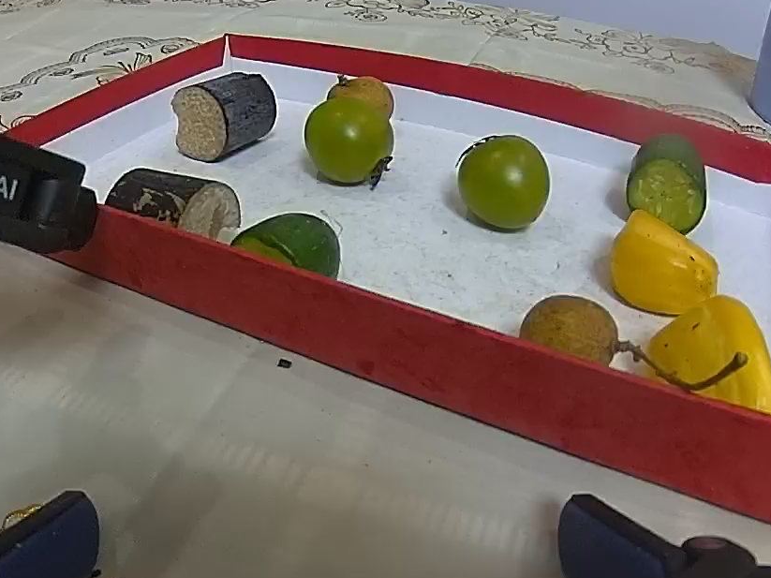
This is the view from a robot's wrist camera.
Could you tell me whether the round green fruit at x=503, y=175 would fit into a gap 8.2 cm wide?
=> Yes.
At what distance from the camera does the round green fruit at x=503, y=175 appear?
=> 24.0 cm.
